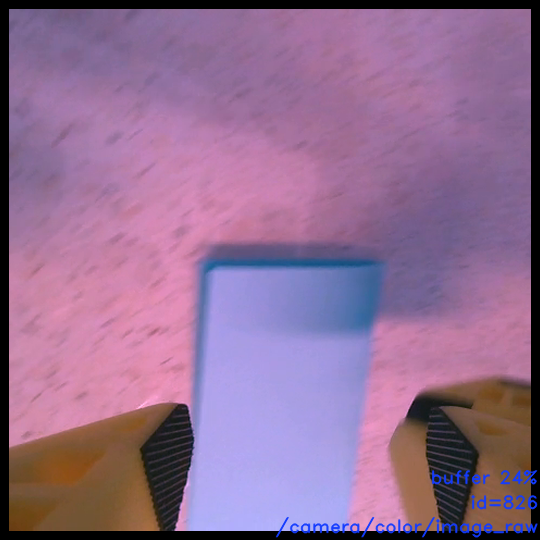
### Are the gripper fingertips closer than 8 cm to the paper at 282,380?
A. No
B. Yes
A

